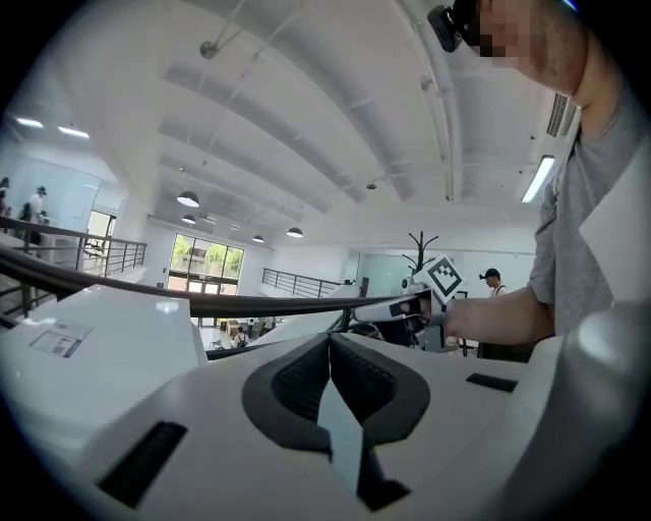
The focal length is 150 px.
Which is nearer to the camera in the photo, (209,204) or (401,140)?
(401,140)

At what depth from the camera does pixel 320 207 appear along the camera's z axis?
5.29m

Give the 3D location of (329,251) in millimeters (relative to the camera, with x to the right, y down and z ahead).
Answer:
(73, -265, 5469)

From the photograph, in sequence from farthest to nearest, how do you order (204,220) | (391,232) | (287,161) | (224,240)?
(224,240), (204,220), (391,232), (287,161)

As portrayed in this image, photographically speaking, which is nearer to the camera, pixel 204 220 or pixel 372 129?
pixel 372 129

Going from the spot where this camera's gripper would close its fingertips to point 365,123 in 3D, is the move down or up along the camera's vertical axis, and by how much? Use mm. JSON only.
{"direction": "up", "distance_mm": 2302}

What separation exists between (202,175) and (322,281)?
516.8 centimetres

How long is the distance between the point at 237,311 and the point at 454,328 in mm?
615

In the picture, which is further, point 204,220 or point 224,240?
point 224,240

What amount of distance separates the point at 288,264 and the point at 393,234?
14.187 feet

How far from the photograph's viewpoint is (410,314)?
0.702 ft

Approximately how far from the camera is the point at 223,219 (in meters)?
5.22

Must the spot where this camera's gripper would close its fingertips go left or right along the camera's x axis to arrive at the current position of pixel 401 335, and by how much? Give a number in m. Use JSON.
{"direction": "right", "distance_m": 0.120}

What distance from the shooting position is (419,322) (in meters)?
0.22

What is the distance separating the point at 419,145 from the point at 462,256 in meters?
3.79

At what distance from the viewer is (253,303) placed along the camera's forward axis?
21.30 inches

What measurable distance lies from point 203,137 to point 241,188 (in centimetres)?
212.8

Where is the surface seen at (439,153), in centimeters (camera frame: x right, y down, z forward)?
(188.5, -177.6, 192.2)

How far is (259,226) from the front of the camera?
263.18 inches

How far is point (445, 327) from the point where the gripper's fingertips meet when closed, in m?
0.22

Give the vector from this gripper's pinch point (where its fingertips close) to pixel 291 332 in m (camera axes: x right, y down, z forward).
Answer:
(-0.593, 1.150, 2.248)

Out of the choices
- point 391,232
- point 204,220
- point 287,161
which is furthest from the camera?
point 204,220

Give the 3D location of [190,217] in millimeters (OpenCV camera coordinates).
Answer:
(-4835, -1493, 4310)

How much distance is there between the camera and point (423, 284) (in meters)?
0.22

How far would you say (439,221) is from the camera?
335.2cm

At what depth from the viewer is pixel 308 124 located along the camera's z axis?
2.25 metres

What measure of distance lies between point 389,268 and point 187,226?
8235 mm
